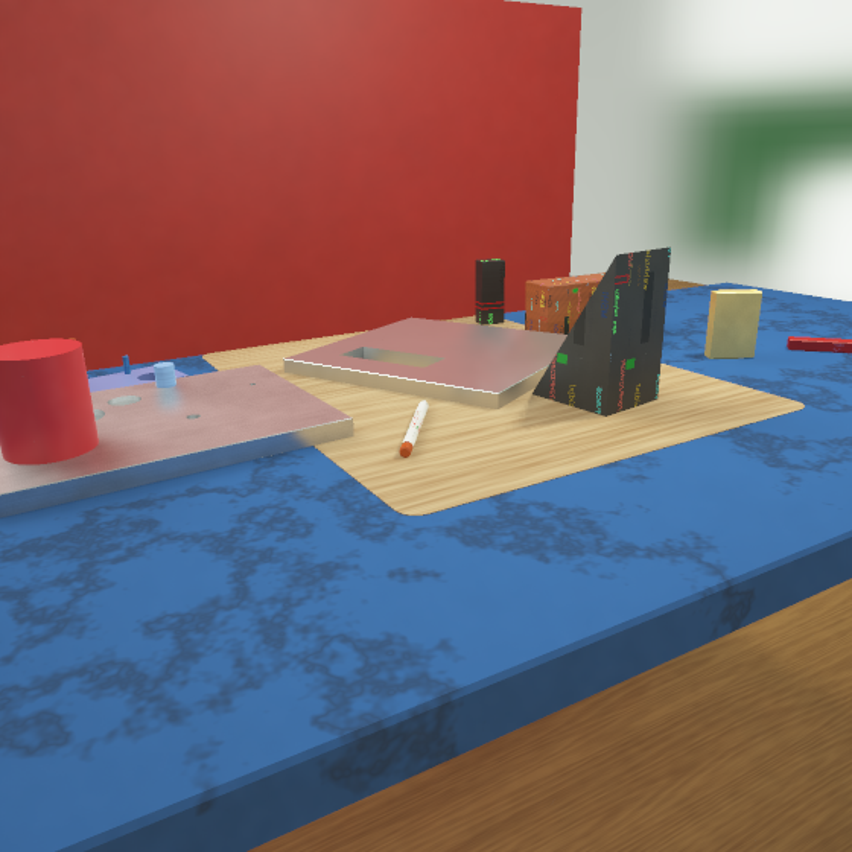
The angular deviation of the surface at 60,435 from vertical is 0°.
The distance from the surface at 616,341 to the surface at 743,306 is 209 millimeters.
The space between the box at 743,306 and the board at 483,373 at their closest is 96 millimeters.
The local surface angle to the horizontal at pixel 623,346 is 90°.
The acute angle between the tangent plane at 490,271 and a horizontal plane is 90°.
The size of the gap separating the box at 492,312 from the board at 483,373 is 50 millimeters.
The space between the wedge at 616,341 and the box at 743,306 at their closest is 133 millimeters.
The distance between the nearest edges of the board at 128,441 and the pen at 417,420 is 36 millimeters.
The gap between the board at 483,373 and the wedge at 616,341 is 5 millimeters.
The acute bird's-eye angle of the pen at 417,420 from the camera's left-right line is 83°.
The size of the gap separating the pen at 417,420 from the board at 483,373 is 18 millimeters.
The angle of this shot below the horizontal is 20°.
